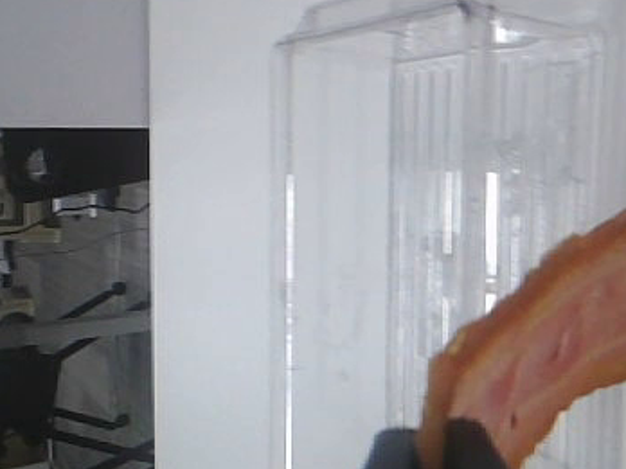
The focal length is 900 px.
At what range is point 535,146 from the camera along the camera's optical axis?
285mm

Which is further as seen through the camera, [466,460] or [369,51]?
[369,51]

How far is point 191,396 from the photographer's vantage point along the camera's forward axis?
0.623 meters

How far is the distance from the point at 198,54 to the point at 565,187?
0.352 metres

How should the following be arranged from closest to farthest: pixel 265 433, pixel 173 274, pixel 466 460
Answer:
pixel 466 460 < pixel 265 433 < pixel 173 274

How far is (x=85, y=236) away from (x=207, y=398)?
3371 mm

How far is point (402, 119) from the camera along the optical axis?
36.0 cm

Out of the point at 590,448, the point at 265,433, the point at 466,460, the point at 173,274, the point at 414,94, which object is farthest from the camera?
the point at 173,274

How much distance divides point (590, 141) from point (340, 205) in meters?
0.157

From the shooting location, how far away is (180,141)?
617mm

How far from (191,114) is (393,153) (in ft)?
0.847

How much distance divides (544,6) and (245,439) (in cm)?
34.0

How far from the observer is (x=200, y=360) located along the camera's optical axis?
60.4 centimetres

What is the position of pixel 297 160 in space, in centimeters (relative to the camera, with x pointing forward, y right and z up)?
(41.7, -0.7, 3.4)

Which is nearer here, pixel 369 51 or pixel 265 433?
pixel 369 51

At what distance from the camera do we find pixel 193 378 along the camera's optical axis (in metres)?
0.618

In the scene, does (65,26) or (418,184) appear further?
(65,26)

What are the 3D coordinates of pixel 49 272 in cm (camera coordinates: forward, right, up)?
(450.0, -125.1, -18.4)

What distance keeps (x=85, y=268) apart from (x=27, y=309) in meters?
1.034

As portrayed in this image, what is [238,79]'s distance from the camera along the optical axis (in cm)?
52.0

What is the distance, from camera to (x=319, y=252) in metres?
0.415

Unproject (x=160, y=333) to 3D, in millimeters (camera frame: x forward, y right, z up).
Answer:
(681, -111, -73)

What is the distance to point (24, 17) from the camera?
25.16 inches
